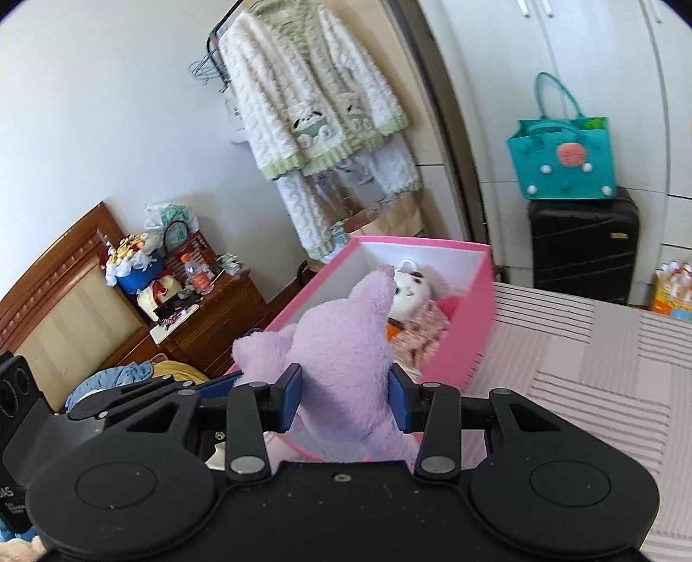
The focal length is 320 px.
Now determine: the point at (225, 236) or the point at (493, 420), which is farther from the camera? The point at (225, 236).
From the viewpoint of this shot, is the point at (538, 367) under 20 cm away? (Y/N) N.
Depth of the point at (136, 237) from the viewer? 109.3 cm.
What's the z-distance of the point at (514, 439) from the camera? 6.1 cm.
Find the real distance, not the image one, between the point at (70, 337) and the point at (225, 236). 89.2 cm.
For this image, determine the depth of the point at (70, 337). 97.8 cm.
Calculate the distance from the point at (514, 439) to the point at (136, 237). 137.6 cm.
